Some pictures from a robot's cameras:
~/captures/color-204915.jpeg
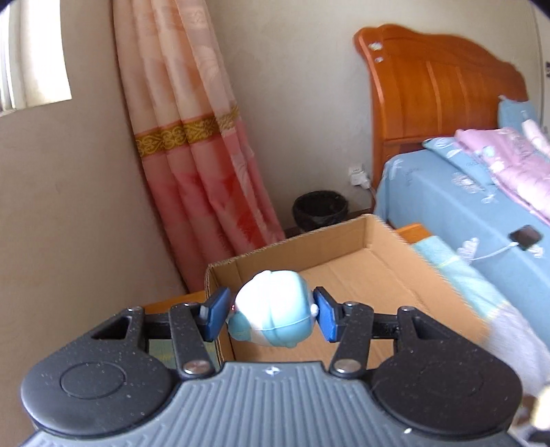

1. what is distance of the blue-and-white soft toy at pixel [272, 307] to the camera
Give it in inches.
Looks like 4.8 inches.
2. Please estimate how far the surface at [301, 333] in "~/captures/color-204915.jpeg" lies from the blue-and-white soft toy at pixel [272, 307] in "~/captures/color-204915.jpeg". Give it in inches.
They're about 0.8 inches apart.
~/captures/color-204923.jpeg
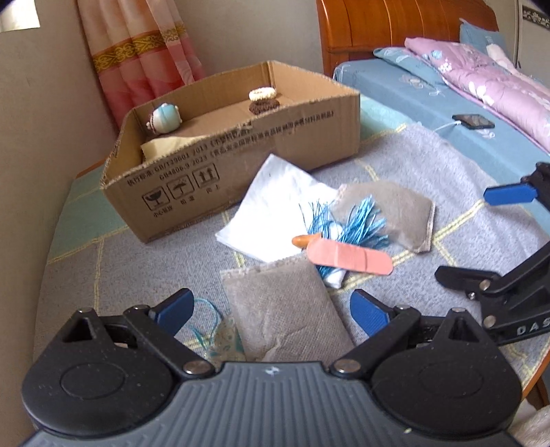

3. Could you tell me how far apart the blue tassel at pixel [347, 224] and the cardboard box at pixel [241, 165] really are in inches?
4.1 inches or so.
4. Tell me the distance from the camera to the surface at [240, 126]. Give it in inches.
7.6 inches from the camera.
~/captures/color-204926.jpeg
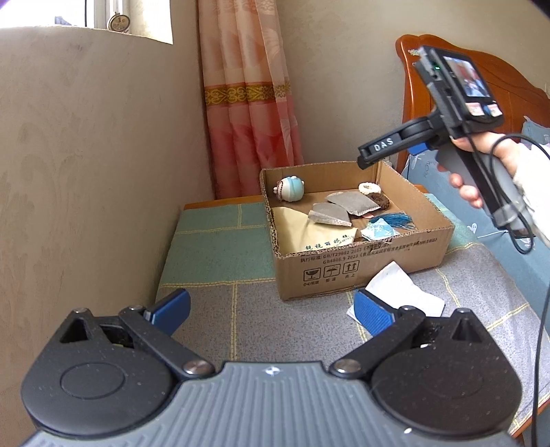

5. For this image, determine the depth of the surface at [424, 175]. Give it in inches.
Roughly 39.1 inches from the viewpoint.
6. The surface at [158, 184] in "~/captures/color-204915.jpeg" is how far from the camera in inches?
I'd say 25.3 inches.
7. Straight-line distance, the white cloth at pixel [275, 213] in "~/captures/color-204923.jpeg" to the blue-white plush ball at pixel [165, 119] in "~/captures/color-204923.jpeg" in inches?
Best guess: 9.9 inches.
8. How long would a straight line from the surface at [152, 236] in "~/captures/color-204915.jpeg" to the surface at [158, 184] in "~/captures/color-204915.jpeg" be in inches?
Around 5.6 inches, point to point.
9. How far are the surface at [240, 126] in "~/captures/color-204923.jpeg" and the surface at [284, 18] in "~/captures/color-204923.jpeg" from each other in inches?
I get 45.9 inches.
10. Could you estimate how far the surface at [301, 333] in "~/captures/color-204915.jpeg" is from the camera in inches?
I'd estimate 4.8 inches.
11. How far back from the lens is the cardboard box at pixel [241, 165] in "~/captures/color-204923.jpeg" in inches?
8.6 inches from the camera.
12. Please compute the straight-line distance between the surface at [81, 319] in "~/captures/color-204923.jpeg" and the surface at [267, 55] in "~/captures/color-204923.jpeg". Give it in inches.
About 50.8 inches apart.
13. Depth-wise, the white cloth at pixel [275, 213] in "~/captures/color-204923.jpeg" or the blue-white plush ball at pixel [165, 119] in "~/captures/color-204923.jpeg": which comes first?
The closer one is the white cloth.
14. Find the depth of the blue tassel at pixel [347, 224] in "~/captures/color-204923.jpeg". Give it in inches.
Depth: 7.6 inches.
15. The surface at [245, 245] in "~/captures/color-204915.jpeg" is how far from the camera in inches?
Approximately 31.3 inches.
